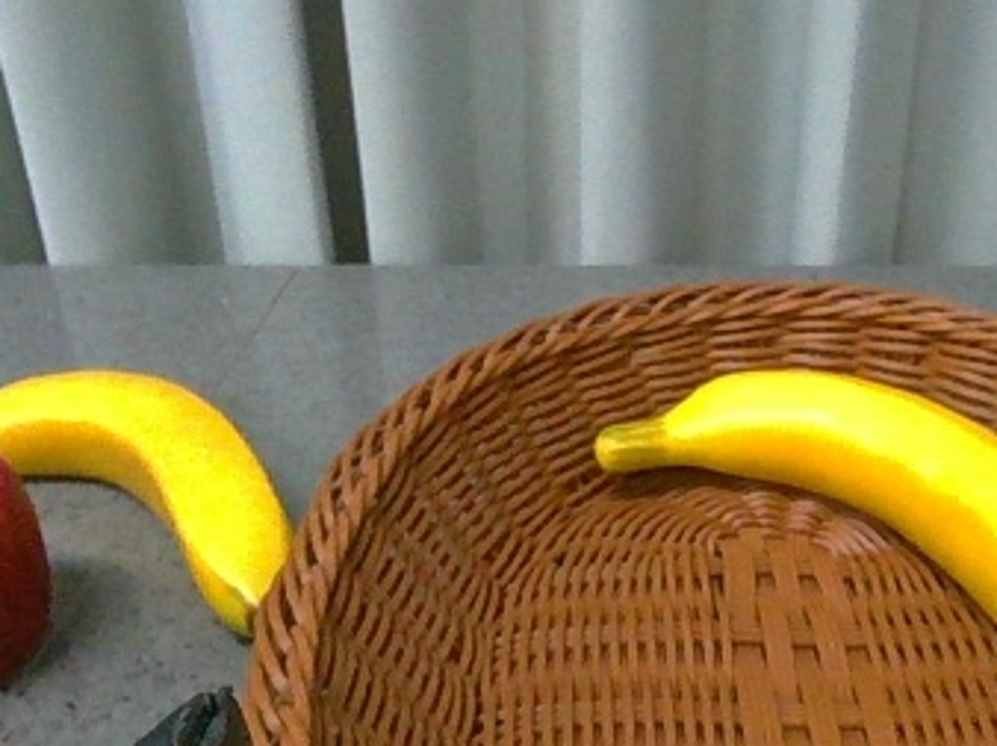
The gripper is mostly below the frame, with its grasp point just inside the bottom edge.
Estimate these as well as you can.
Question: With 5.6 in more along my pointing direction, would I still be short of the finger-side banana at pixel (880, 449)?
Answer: yes

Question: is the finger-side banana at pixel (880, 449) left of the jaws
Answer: no

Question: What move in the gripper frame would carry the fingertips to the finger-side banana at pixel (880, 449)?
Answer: right 3.2 in, then down 4.5 in, then forward 9.5 in

